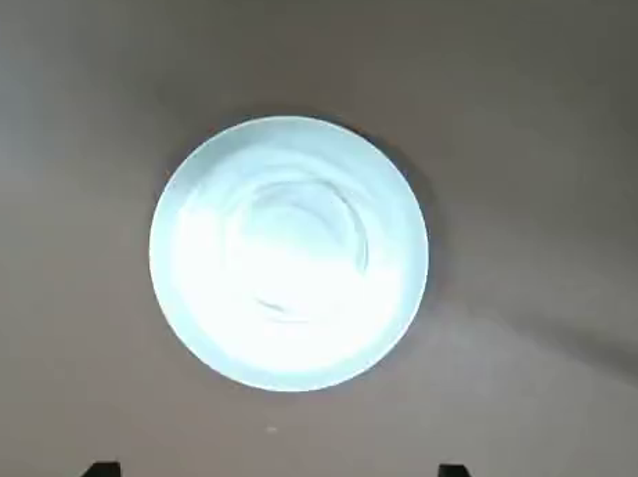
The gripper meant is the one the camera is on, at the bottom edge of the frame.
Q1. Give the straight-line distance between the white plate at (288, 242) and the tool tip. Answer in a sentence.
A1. From the end effector fingertips to the white plate at (288, 242) it is 23.1 centimeters.

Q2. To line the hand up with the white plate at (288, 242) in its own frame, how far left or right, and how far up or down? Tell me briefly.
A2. You'd move 1.1 centimeters left and 6.2 centimeters up.

